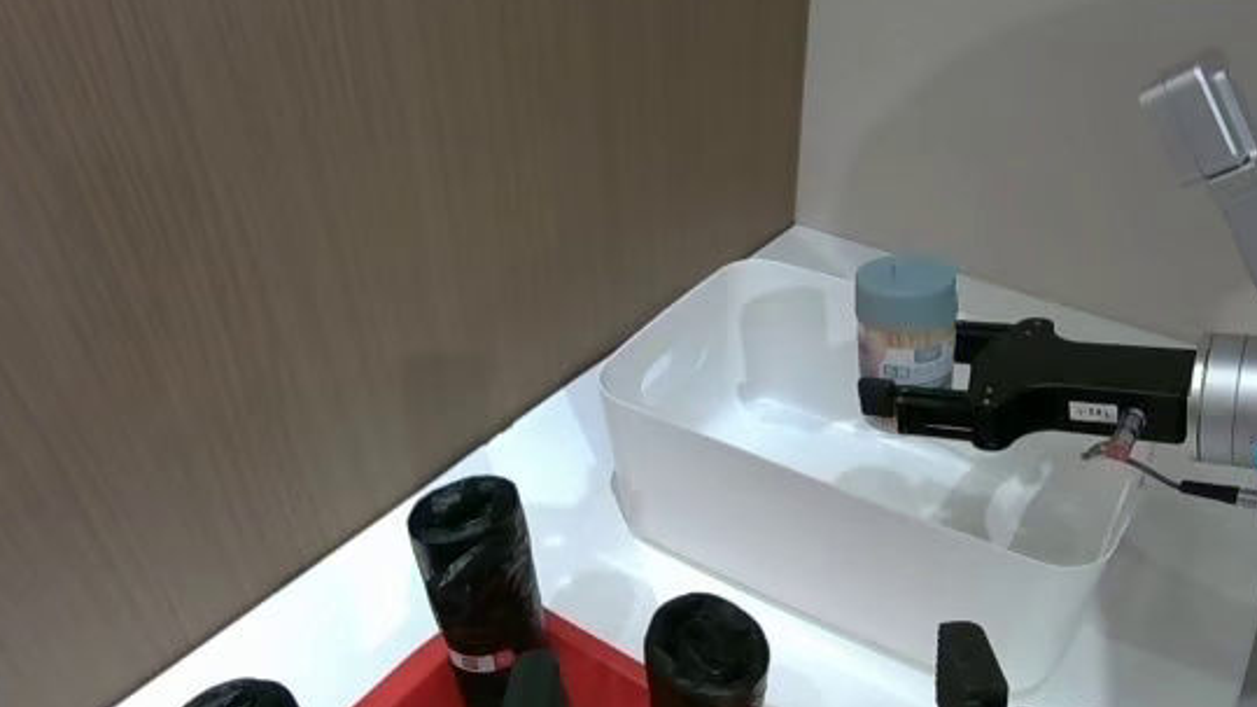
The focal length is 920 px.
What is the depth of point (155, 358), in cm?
44.5
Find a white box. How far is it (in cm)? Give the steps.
Pixel: (752, 465)
Opposite edges: (619, 350), (1100, 577)
Span in pixels = sqrt((1100 - 619)**2 + (577 - 350)**2) = 532 px
Physical span ~ 30.3 cm
Depth = focal length * physical span / span in pixels = 920 * 30.3 / 532 = 52.4 cm
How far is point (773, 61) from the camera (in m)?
0.83
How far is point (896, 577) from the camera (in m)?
0.48
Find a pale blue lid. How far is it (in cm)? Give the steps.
Pixel: (903, 290)
Opposite edges: (857, 292), (954, 292)
Span in pixels = 954 - 857 = 97 px
Physical span ~ 4.7 cm
Depth = focal length * physical span / span in pixels = 920 * 4.7 / 97 = 44.6 cm
